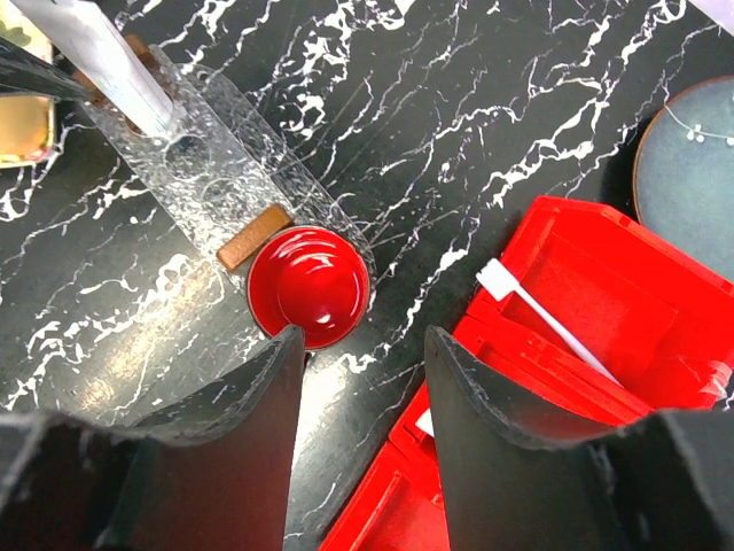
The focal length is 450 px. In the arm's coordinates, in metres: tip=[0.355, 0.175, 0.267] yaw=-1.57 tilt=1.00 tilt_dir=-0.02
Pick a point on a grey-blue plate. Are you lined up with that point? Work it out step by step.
Grey-blue plate: at (684, 163)
Where the gripper would land if lowered straight down: (364, 338)
Gap right in the picture ≈ 0.296 m
Gap up in the picture ≈ 0.157 m
Picture right, in the arm's axes = (cos(yaw), sin(yaw)) = (cos(-1.57), sin(-1.57)) = (0.001, -1.000)
Picture up, in the arm's axes = (-sin(yaw), cos(yaw)) = (1.000, 0.001)
Move = gap right × picture right + gap up × picture up = 0.296 × (0.001, -1.000) + 0.157 × (1.000, 0.001) = (0.157, -0.296) m
Goal = tip + move = (0.355, 0.175) + (0.157, -0.296) = (0.512, -0.121) m
Length of the move = √(0.157² + (-0.296)²) = 0.335 m
Lined up (within 0.02 m)? 0.335 ≥ 0.02, so no
